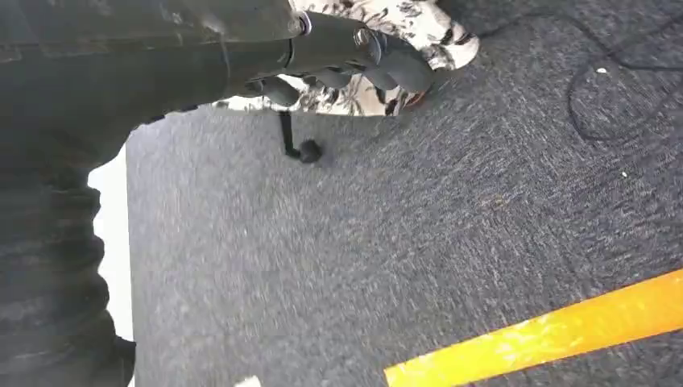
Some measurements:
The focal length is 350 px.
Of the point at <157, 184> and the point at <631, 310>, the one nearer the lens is the point at <631, 310>.
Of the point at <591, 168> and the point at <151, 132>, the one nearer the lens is the point at <591, 168>.
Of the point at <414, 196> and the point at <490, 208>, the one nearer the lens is the point at <490, 208>.
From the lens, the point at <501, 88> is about 50 centimetres away.
